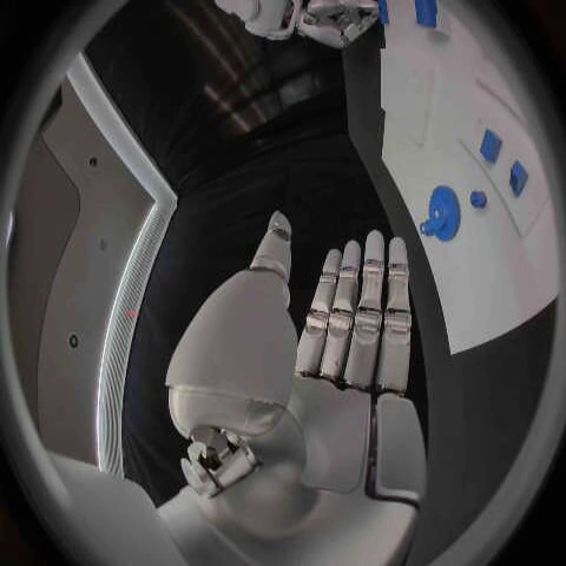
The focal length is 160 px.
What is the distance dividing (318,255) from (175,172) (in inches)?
67.10

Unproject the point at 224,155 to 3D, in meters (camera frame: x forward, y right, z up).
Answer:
(1.193, -0.544, 0.915)

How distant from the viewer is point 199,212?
1300 mm

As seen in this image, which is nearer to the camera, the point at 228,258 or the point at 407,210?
the point at 407,210

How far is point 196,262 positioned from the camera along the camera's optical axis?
1123 millimetres

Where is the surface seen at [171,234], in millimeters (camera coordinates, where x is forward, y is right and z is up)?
(1440, -1227, 429)

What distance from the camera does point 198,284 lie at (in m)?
1.046

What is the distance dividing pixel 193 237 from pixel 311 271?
3.472 ft

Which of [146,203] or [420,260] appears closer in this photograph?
[420,260]

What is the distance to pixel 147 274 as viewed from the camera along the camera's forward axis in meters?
1.395

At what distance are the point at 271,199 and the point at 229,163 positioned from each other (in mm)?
660

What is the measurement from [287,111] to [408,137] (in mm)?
1061

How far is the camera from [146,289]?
137.7 cm

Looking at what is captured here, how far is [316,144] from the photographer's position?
100.3 cm

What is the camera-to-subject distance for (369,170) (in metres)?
0.445

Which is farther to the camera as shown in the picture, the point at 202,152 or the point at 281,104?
the point at 202,152

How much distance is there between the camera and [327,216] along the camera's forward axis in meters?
0.819

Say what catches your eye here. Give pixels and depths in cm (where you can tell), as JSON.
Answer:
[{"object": "black table", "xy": [271, 166], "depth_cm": 109.7}, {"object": "board", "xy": [471, 294]}]
